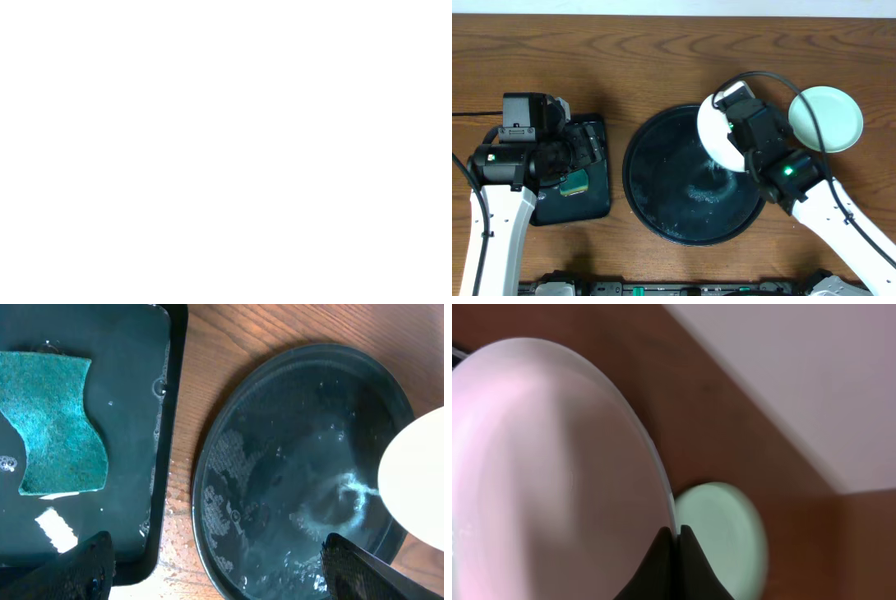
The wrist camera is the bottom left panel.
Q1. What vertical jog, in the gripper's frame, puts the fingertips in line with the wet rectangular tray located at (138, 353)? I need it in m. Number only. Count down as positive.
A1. -0.04

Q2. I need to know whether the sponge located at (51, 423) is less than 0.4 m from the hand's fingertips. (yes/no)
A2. yes

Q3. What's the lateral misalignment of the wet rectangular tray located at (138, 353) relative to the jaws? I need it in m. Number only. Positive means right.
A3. -0.08

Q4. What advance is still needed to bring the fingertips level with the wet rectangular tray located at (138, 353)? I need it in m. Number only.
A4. 0.20

